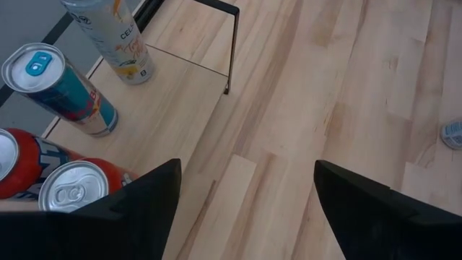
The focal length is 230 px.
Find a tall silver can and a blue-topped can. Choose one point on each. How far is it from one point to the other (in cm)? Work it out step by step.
Tall silver can: at (103, 17), depth ≈ 23.4 cm
Blue-topped can: at (40, 75), depth ≈ 20.9 cm
Offset in the image plane ≈ 7.7 cm
Depth offset = 23.4 - 20.9 = 2.5 cm
Total distance = √(offset in the image plane² + depth offset²) = √(7.7² + 2.5²) = 8.1 cm
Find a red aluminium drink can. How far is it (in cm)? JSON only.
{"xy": [89, 178], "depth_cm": 19.4}
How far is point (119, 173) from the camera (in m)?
0.210
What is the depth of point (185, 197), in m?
0.354
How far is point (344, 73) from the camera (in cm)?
44.3
